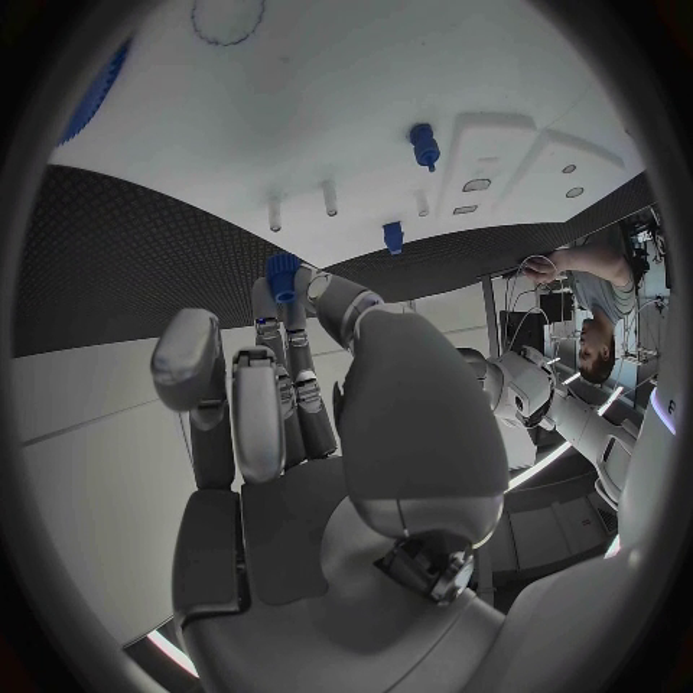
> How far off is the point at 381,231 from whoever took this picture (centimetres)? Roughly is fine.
Close to 21 centimetres.
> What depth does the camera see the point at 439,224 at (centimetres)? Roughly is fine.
It's roughly 20 centimetres from the lens.
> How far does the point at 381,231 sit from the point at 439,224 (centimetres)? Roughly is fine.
Roughly 7 centimetres in a straight line.
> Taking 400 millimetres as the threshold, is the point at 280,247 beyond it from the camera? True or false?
False.
